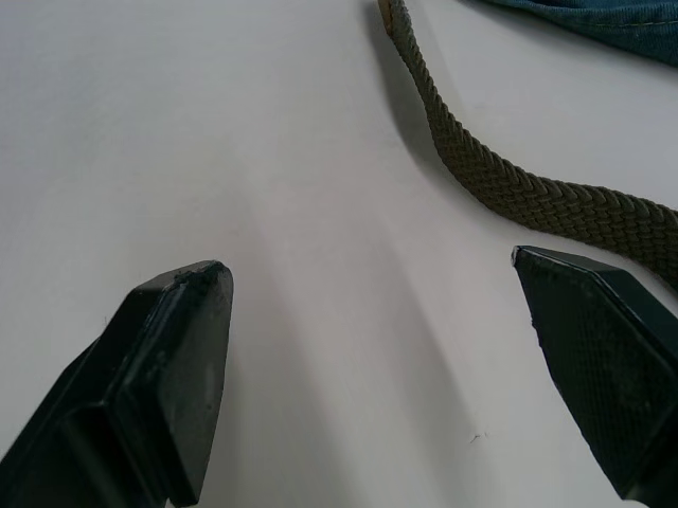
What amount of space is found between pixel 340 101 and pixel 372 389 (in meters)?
0.14

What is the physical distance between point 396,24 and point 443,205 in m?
0.10

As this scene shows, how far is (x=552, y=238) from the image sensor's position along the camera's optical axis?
0.548 ft

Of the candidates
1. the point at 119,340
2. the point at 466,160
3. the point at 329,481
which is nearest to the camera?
the point at 119,340

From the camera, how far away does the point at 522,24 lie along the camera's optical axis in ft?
0.74

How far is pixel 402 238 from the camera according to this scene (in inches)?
6.56

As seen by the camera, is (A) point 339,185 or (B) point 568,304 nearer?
(B) point 568,304

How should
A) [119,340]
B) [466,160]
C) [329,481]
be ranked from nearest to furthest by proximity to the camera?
[119,340] → [329,481] → [466,160]

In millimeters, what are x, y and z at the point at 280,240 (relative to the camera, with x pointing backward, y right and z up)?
(-163, -23, 4)

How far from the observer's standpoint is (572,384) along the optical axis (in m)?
0.08

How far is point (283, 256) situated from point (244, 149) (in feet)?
0.19

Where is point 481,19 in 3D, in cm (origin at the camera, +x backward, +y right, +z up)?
(-22.6, 7.9, 12.8)

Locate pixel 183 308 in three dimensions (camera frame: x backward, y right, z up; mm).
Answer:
(-69, -26, -10)

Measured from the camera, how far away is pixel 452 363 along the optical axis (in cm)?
14.1

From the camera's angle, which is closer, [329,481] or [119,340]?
[119,340]

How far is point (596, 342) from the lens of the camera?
0.07 metres

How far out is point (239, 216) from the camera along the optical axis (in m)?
0.17

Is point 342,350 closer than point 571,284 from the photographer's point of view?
No

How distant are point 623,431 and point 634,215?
115 mm

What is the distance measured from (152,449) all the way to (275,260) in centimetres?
10.2

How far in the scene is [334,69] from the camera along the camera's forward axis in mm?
214

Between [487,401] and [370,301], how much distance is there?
2.04 inches

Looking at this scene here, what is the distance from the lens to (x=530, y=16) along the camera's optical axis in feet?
0.75
